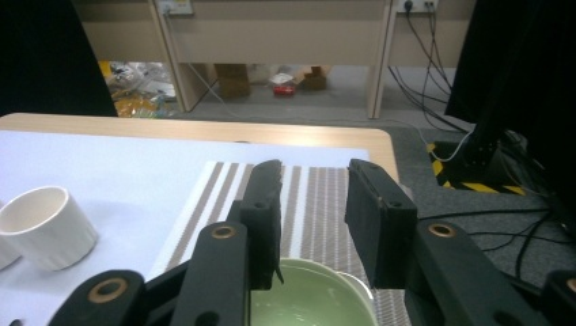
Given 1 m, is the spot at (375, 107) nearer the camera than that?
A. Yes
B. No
B.
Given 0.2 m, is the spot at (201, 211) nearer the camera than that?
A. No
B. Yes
A.
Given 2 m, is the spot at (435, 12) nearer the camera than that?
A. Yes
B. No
A.
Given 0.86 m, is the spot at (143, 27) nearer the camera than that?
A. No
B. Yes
A.
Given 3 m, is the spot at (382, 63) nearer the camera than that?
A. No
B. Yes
B.
